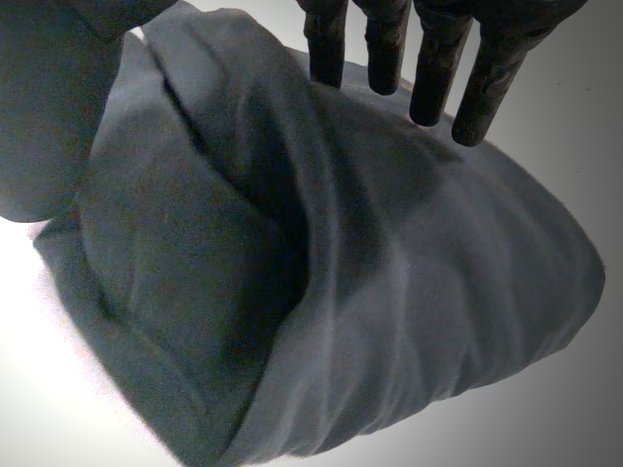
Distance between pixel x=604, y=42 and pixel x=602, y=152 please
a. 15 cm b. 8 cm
a
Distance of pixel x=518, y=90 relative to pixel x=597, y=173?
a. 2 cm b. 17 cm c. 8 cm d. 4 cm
b
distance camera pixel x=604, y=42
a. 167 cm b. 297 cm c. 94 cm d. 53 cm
d
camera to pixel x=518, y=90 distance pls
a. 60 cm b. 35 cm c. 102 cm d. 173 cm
a
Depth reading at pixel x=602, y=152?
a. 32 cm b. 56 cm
b
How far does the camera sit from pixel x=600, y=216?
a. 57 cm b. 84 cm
a
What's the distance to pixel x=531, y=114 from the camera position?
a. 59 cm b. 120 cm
a
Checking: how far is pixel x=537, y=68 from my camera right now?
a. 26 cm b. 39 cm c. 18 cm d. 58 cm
d
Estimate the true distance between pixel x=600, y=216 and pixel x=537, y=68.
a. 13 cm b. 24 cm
b
